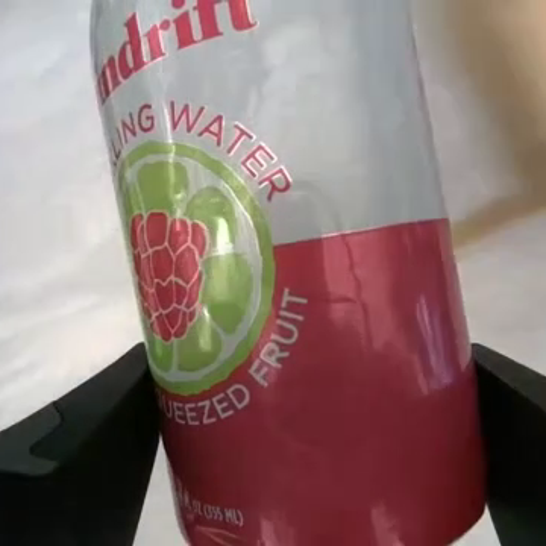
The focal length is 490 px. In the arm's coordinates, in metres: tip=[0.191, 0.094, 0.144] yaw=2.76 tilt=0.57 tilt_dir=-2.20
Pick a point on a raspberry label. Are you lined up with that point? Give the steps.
Raspberry label: at (197, 229)
Going straight down, the gripper lands at: (296, 363)
Gap right in the picture ≈ -0.024 m
Gap up in the picture ≈ 0.019 m
Picture right, in the arm's axes = (cos(yaw), sin(yaw)) = (cos(2.76), sin(2.76)) = (-0.928, 0.372)
Picture up, in the arm's axes = (-sin(yaw), cos(yaw)) = (-0.372, -0.928)
Move = gap right × picture right + gap up × picture up = -0.024 × (-0.928, 0.372) + 0.019 × (-0.372, -0.928) = (0.015, -0.027) m
Target = tip + move = (0.191, 0.094) + (0.015, -0.027) = (0.206, 0.067) m
Length of the move = √(0.015² + (-0.027)²) = 0.031 m
Lined up (within 0.02 m)? 0.031 ≥ 0.02, so no
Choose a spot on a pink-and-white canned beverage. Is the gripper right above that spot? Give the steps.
Pink-and-white canned beverage: at (285, 225)
Going straight down, the gripper lands at: (296, 363)
Gap right in the picture ≈ -0.011 m
Gap up in the picture ≈ 0.018 m
Picture right, in the arm's axes = (cos(yaw), sin(yaw)) = (cos(2.76), sin(2.76)) = (-0.928, 0.372)
Picture up, in the arm's axes = (-sin(yaw), cos(yaw)) = (-0.372, -0.928)
Move = gap right × picture right + gap up × picture up = -0.011 × (-0.928, 0.372) + 0.018 × (-0.372, -0.928) = (0.004, -0.021) m
Target = tip + move = (0.191, 0.094) + (0.004, -0.021) = (0.195, 0.073) m
Length of the move = √(0.004² + (-0.021)²) = 0.021 m
Lined up (within 0.02 m)? 0.021 ≥ 0.02, so no
